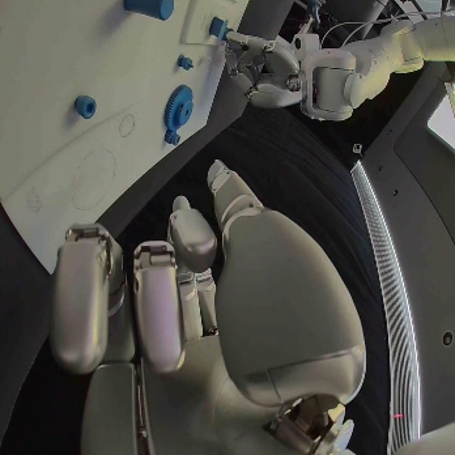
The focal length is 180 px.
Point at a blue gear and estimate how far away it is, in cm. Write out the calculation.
Location: (179, 106)
Edges: (173, 131), (184, 86)
Span in pixels = √((184 − 173)² + (131 − 86)²) = 46 px
Real span ≈ 5.9 cm
Depth = focal length × real span ÷ span in pixels = 180 × 5.9 ÷ 46 = 23.1 cm
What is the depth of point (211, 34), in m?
0.191
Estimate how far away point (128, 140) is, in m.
0.185
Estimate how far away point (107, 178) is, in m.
0.180
